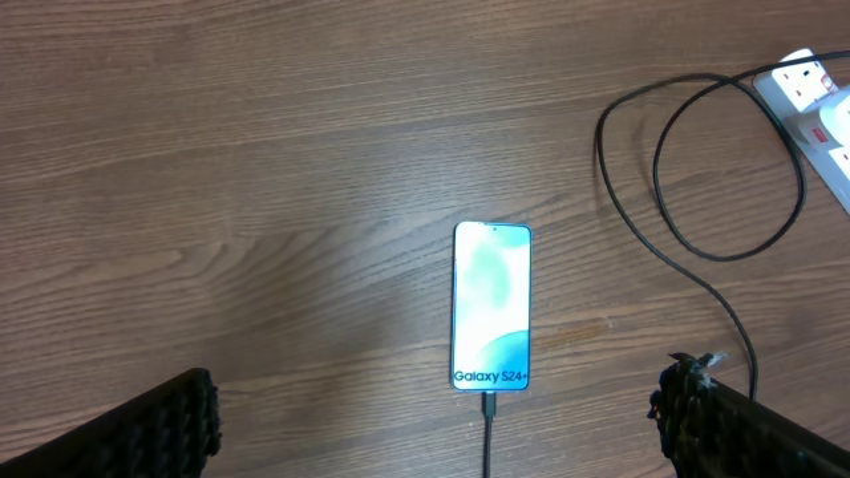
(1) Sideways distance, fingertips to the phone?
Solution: The lateral shift required before the jaws line up with the phone is 2.5 inches to the right.
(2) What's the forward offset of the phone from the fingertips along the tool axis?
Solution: In the gripper's forward direction, the gap from the tips to the phone measures 10.6 inches.
